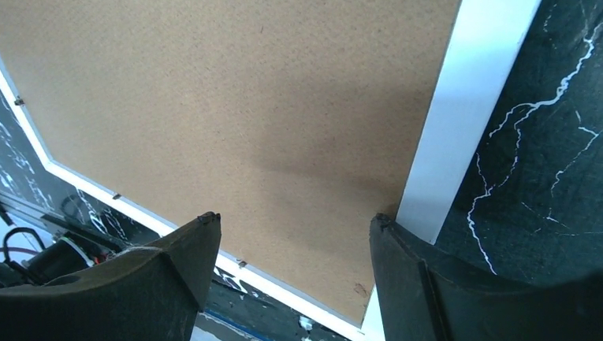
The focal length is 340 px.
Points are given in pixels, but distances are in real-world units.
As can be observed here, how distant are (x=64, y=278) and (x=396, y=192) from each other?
115mm

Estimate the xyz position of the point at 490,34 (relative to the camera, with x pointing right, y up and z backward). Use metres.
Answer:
(0.051, 0.037, -0.092)

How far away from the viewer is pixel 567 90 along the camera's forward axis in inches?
4.26

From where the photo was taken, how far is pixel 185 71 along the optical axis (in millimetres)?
168

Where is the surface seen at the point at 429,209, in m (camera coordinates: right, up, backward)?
(0.050, -0.015, -0.131)

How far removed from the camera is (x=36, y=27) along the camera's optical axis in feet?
0.71

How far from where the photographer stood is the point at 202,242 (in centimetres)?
12.2

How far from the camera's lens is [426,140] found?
118mm

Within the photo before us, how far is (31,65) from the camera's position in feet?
0.80

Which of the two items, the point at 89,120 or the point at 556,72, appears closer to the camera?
the point at 556,72

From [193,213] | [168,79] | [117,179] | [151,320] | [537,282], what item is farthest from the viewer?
[117,179]

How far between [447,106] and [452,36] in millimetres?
21

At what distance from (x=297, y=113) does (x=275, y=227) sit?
0.08 meters

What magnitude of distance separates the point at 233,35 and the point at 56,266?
466 mm

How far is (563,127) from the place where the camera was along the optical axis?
0.11 metres

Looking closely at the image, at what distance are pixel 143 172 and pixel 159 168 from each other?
23 millimetres

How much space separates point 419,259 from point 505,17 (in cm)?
6.7

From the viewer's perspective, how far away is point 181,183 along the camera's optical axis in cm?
22.4

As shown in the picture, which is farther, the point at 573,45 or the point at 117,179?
the point at 117,179

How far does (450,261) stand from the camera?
0.09 meters

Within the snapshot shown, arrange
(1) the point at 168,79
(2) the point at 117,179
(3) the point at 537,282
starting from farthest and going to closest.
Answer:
(2) the point at 117,179
(1) the point at 168,79
(3) the point at 537,282

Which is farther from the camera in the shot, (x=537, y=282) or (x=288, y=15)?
(x=537, y=282)

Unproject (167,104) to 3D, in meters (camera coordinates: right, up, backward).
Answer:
(-0.073, 0.036, -0.188)
